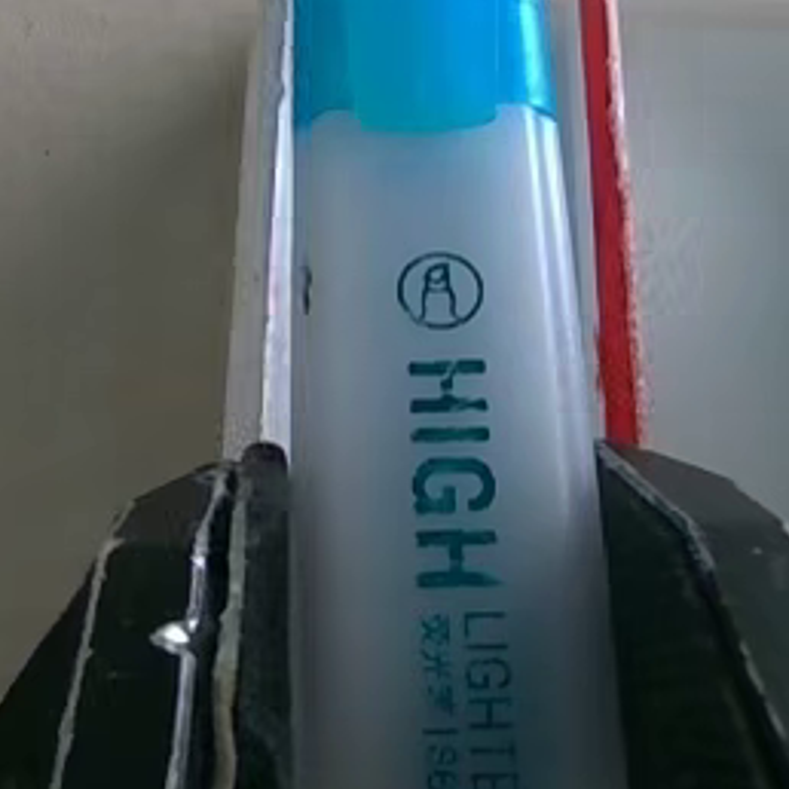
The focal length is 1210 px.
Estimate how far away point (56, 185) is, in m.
0.136
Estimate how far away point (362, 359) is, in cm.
9.5
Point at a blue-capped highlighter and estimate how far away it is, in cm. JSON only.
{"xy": [423, 551], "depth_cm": 8.9}
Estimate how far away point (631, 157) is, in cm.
13.6
